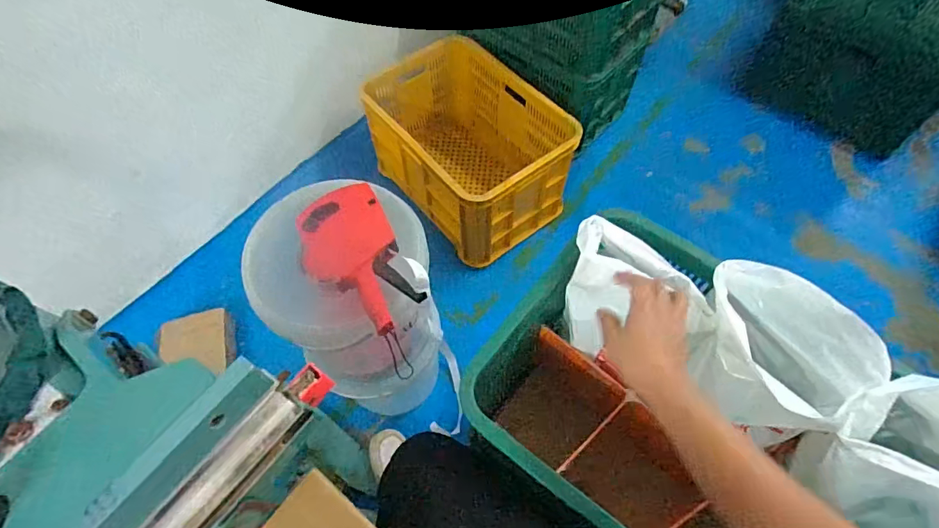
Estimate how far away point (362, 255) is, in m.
0.632
